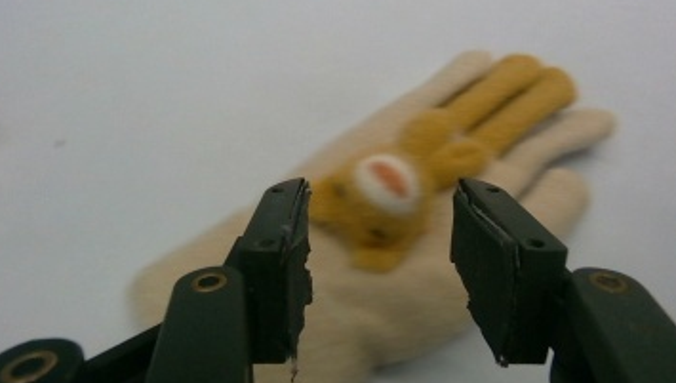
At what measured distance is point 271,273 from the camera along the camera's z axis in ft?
0.233

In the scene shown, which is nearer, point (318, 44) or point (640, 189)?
point (640, 189)

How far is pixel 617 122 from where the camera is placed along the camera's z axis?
18.8 cm

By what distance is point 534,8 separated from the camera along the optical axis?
0.767 ft

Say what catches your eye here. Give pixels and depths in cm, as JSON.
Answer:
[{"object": "rabbit glove", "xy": [391, 275], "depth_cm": 13.7}]

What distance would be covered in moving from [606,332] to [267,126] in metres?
0.163

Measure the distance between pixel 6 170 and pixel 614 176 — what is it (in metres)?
0.262

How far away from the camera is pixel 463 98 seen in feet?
0.577

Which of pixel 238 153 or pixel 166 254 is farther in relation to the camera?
pixel 238 153

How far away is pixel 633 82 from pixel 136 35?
262 millimetres

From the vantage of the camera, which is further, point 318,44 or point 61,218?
point 318,44

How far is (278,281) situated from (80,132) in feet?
0.554

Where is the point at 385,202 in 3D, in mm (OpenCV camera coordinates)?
(15, 4, 128)

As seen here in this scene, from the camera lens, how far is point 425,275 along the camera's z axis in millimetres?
134

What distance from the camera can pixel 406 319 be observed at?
13.4 cm

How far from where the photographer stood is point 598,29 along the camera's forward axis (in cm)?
22.4

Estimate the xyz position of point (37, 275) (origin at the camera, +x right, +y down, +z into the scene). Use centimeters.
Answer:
(-11.2, 3.1, 15.6)

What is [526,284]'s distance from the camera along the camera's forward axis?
0.069 meters
